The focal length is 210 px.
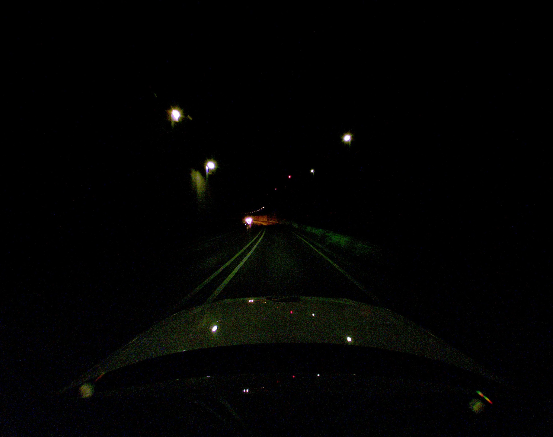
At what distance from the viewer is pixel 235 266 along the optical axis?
6277 mm

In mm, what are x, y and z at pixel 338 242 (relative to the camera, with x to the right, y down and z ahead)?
(2564, 1098, 9113)

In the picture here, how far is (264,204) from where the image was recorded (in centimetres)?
5491

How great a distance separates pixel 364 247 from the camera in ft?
21.5

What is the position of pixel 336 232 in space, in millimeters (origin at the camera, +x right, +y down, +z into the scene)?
(2638, 727, 9771)

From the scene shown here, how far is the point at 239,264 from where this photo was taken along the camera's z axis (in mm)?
6611

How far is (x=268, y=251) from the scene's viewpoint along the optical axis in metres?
9.20

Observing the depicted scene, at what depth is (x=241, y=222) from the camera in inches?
1753

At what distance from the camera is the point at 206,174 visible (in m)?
21.2

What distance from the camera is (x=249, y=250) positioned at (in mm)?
9622

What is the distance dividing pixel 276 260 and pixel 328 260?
6.01ft

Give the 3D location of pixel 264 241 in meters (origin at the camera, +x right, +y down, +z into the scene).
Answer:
(-1.05, 1.56, 13.72)

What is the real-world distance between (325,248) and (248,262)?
415cm

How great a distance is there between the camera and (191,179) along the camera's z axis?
1715cm
